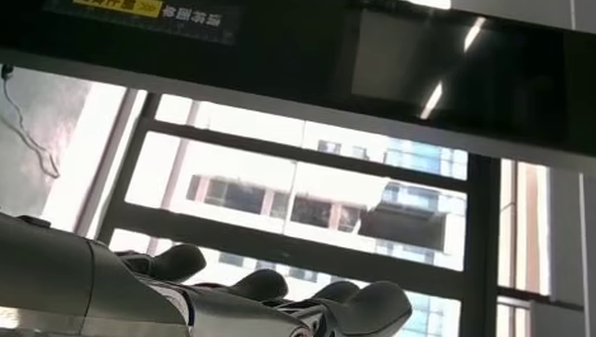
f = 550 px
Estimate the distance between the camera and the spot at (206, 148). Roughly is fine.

~3.6 meters

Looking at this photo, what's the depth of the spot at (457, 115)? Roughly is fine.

~0.5 meters

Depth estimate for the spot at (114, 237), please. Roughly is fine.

~3.2 meters

